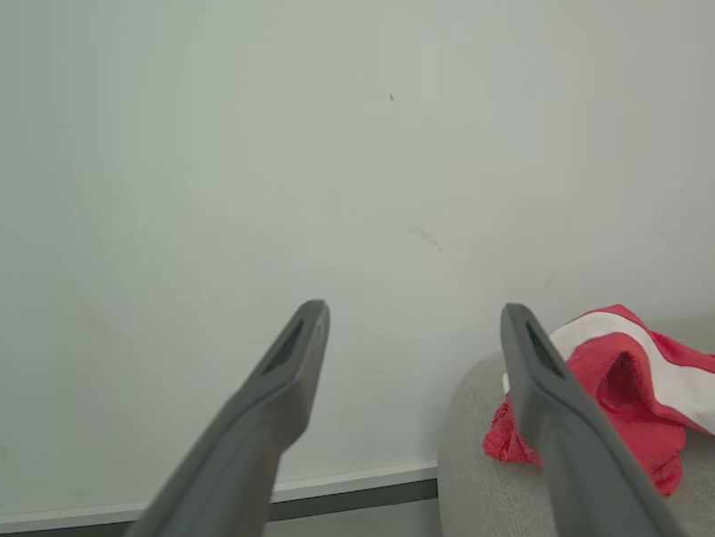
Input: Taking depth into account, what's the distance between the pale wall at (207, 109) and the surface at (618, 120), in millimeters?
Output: About 471 mm
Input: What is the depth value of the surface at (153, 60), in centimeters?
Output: About 49.7 cm
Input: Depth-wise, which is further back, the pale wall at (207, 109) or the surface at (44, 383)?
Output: The surface at (44, 383)
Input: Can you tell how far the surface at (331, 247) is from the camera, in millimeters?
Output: About 558 mm
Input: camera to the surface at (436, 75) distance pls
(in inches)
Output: About 19.1 in
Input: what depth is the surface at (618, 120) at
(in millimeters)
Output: About 487 mm
